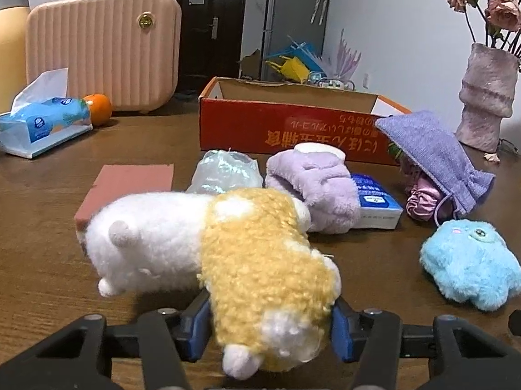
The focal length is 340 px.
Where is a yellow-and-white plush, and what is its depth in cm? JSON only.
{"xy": [274, 290], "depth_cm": 11.9}
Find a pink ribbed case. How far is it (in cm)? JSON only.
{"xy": [100, 36], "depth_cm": 49.5}
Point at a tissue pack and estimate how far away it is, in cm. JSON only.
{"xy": [27, 132], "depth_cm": 35.8}
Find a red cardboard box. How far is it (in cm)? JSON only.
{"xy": [244, 116], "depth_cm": 42.1}
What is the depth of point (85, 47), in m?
0.50
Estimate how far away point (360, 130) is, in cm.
44.2
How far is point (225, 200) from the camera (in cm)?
15.7
